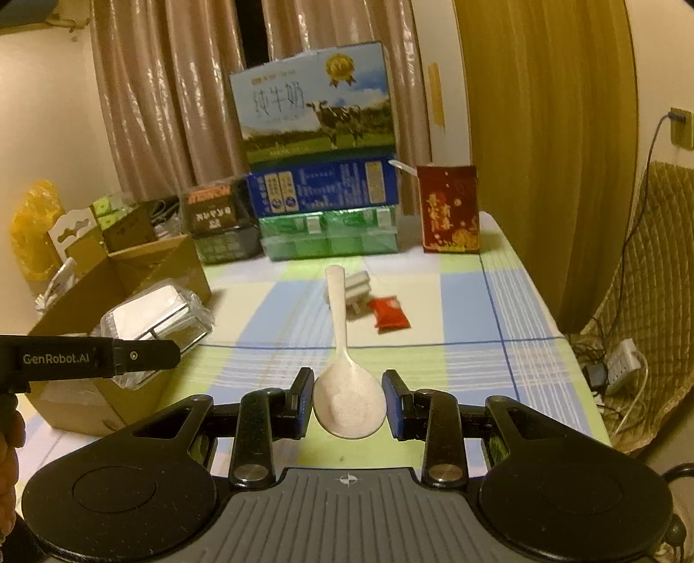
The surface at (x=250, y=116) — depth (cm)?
Around 53.3 cm.
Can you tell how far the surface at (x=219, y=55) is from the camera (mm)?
1295 mm, roughly.
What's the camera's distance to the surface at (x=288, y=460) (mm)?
Approximately 289 mm.
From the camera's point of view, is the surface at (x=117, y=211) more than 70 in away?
No
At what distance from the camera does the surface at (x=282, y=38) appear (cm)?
126.1 cm.
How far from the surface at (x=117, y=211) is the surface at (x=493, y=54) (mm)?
approx 1621 mm
